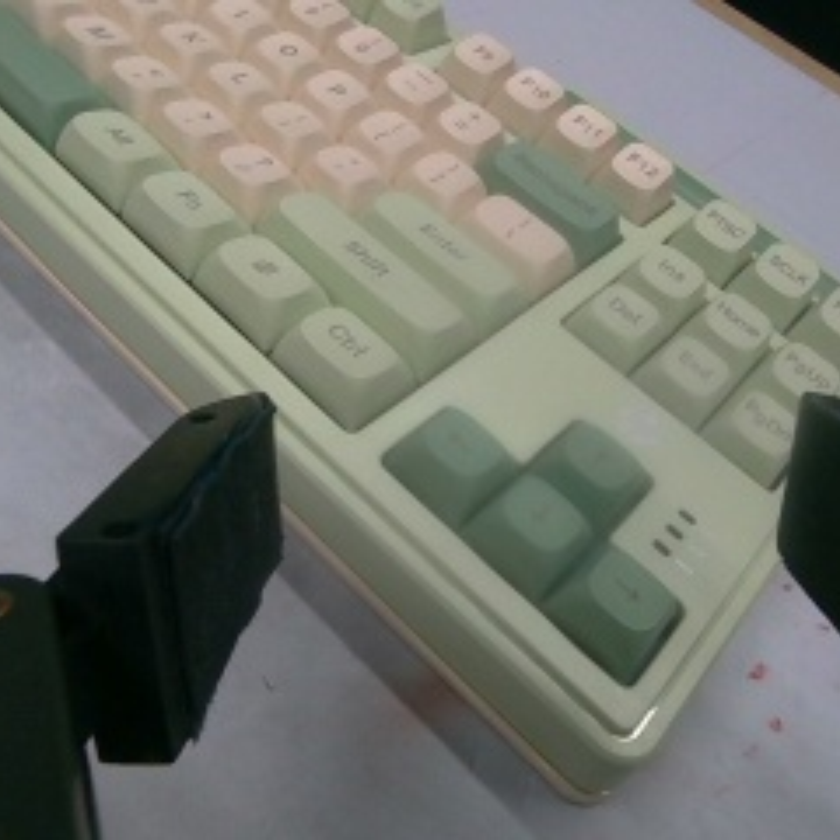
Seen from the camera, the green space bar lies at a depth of 7 inches.
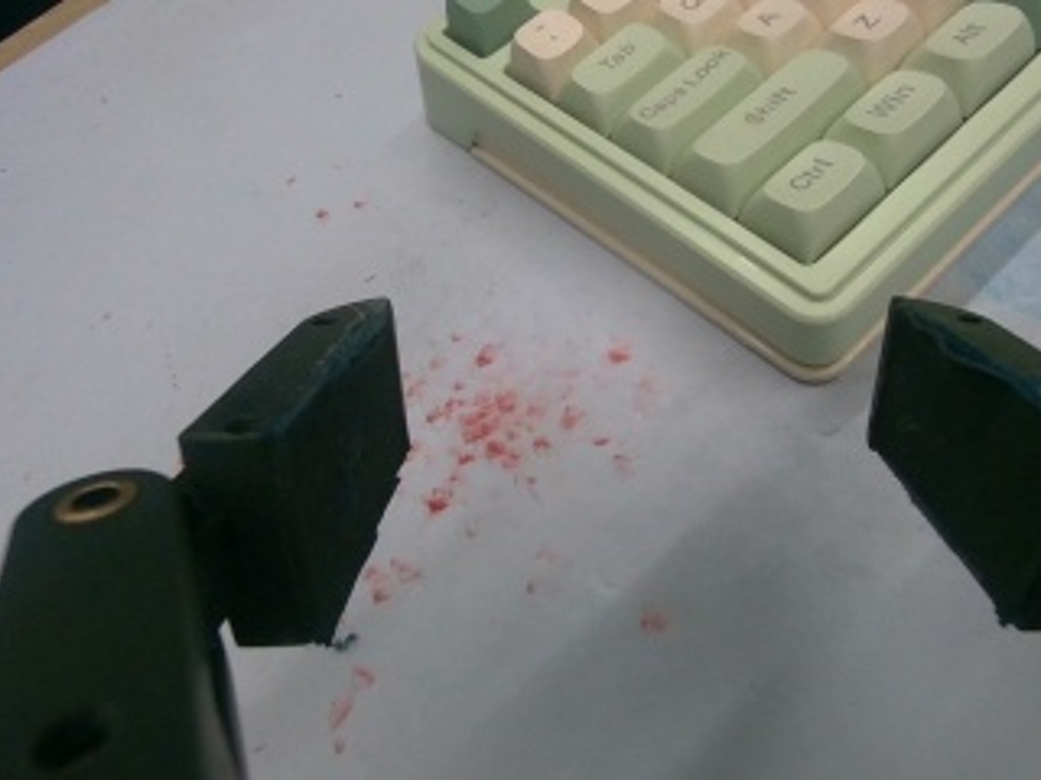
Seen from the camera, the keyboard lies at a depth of 5 inches.
